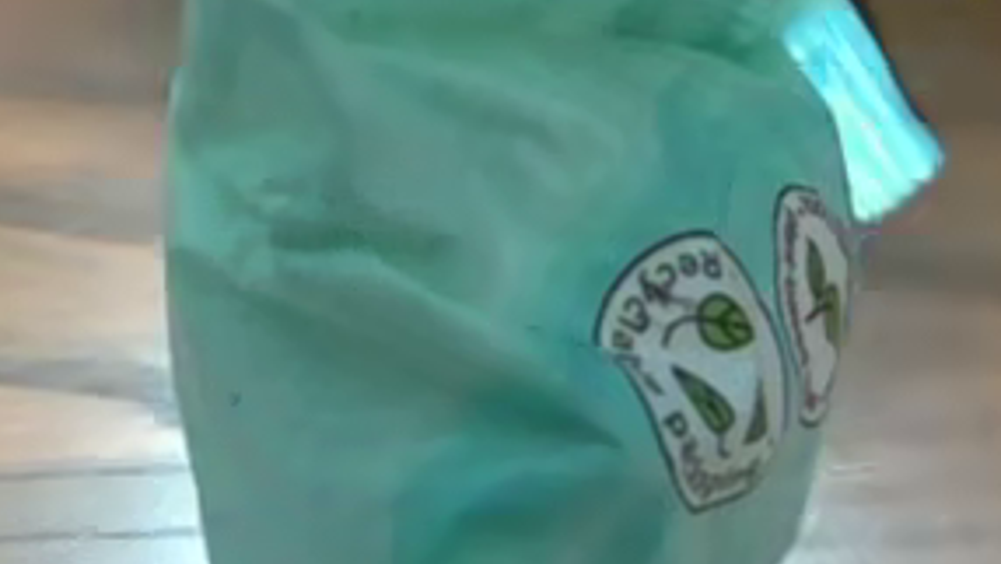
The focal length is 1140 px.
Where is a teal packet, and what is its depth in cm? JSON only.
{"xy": [547, 134], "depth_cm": 7.3}
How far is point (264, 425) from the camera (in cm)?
7.2
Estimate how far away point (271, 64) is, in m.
0.078
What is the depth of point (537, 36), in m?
0.080
